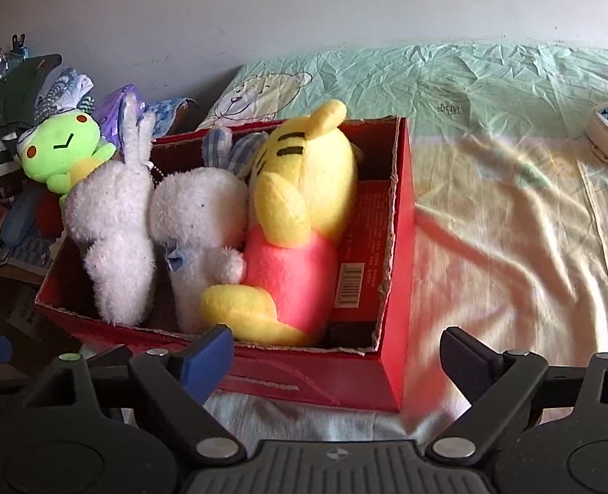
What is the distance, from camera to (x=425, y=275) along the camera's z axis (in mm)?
351

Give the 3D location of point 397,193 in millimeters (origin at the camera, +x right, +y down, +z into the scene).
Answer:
(59, -34, 249)

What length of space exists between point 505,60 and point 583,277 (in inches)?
14.83

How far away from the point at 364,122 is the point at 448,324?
178mm

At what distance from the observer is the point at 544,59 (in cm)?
48.3

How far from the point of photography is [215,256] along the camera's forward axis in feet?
0.853

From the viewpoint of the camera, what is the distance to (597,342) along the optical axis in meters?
0.260

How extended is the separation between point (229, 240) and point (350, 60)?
461mm

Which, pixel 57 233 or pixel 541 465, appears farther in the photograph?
pixel 57 233

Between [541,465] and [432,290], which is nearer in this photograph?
[541,465]

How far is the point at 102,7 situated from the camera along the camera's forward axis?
0.648m

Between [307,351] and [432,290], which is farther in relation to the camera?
[432,290]

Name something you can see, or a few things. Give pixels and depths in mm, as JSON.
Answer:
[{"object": "smaller white rabbit", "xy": [194, 216], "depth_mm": 254}, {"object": "red cardboard box", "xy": [394, 260], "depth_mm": 228}, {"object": "tall white rabbit plush", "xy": [115, 227], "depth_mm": 250}, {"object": "green frog plush", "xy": [61, 146], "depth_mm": 509}, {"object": "yellow tiger plush", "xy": [302, 206], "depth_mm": 235}]

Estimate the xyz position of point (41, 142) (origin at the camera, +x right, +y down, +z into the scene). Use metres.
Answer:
(-0.394, -0.149, 0.495)

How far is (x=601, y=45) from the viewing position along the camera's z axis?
1.531ft

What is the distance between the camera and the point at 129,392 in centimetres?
8.3

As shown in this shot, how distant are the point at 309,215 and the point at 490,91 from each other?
382mm

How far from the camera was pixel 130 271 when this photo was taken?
255 mm
